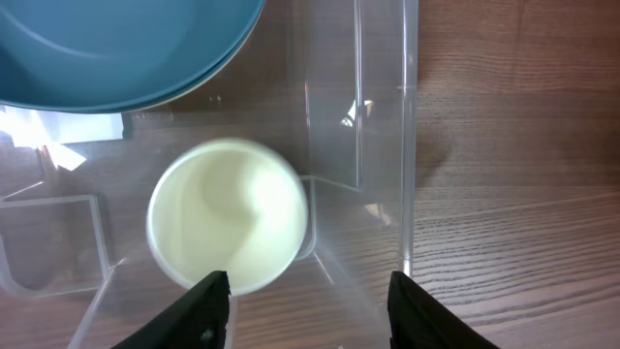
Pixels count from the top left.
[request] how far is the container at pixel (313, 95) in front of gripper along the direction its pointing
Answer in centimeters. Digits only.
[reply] 19.5
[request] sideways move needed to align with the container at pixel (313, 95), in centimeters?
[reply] 0.3 right
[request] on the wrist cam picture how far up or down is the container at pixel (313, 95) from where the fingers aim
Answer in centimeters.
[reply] 1.6 up
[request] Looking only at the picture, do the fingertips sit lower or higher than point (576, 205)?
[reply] lower
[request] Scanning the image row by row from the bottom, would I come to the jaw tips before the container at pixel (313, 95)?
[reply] yes
